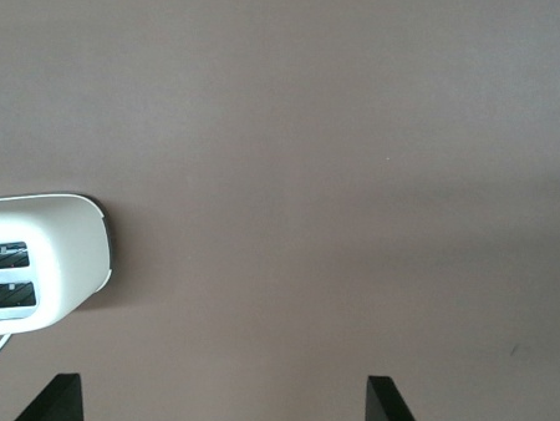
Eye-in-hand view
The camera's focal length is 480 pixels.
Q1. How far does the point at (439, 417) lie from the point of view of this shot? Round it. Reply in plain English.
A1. The depth is 0.68 m.

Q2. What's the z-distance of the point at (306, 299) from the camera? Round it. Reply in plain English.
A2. 0.65 m or so.

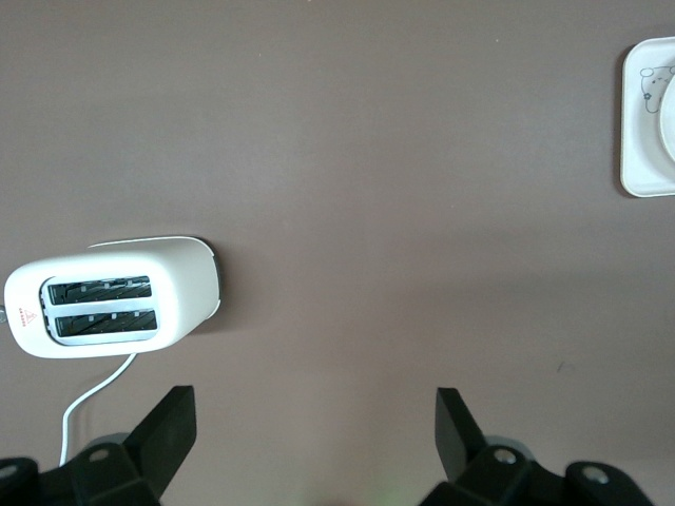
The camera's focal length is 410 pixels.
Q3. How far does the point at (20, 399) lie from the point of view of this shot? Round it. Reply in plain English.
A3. The depth is 0.69 m.

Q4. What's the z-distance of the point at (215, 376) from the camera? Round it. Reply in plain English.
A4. 0.67 m or so.

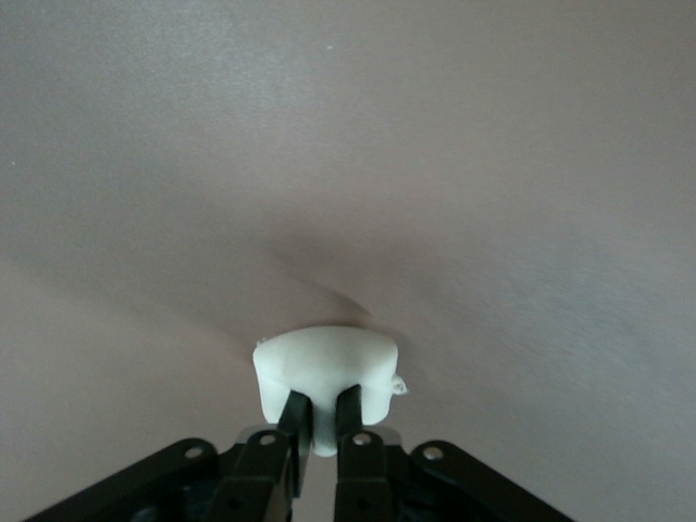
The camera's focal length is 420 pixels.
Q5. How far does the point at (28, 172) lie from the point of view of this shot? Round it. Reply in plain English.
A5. The depth is 0.17 m.

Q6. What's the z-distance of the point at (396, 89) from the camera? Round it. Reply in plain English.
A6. 0.17 m or so.

